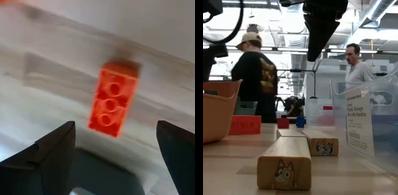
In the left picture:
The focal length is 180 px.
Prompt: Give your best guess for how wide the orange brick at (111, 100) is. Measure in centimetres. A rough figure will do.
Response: 3

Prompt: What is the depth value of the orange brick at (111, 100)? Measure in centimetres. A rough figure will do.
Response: 15

